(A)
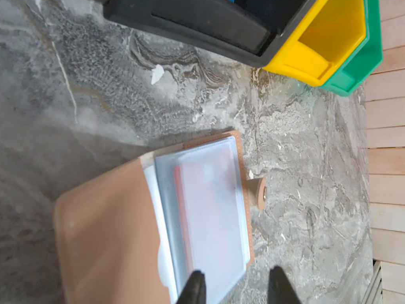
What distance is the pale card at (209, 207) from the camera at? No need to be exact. 17 cm
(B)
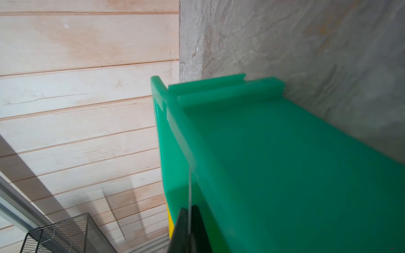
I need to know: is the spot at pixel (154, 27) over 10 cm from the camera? Yes
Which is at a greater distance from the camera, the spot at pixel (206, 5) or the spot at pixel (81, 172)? The spot at pixel (81, 172)
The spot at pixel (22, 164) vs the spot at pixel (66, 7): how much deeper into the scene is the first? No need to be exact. 9 cm
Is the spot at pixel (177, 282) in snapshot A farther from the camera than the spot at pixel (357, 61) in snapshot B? Yes
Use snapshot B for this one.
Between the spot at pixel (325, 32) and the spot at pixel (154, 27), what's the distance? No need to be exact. 25 cm
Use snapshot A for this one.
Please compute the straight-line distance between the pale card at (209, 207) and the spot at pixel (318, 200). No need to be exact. 23 cm
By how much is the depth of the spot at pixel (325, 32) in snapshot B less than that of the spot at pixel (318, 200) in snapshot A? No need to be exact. 27 cm
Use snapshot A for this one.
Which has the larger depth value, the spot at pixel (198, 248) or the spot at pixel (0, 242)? The spot at pixel (198, 248)
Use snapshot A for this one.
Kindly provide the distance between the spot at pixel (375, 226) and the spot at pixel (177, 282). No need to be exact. 72 cm
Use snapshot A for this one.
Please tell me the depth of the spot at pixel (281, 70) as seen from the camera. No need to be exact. 21 cm
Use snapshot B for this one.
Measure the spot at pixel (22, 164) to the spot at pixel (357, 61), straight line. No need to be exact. 50 cm
